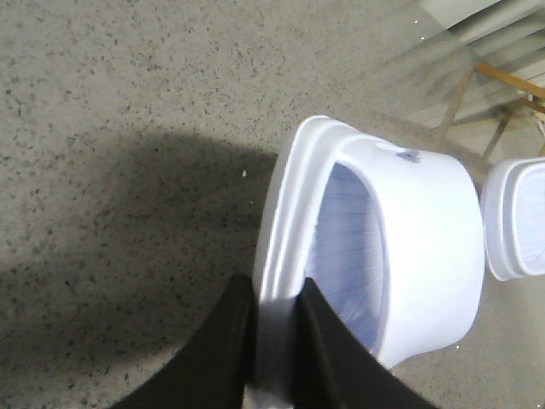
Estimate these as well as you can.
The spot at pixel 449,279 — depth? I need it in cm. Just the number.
16.2
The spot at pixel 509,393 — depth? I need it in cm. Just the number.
51.7
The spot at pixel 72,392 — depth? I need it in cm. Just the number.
15.9
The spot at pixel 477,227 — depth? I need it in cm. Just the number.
17.7
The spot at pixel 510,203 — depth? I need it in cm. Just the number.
35.0
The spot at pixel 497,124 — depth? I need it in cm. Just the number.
92.8
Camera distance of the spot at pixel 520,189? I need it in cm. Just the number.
35.3
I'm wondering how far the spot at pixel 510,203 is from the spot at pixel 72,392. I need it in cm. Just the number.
33.8
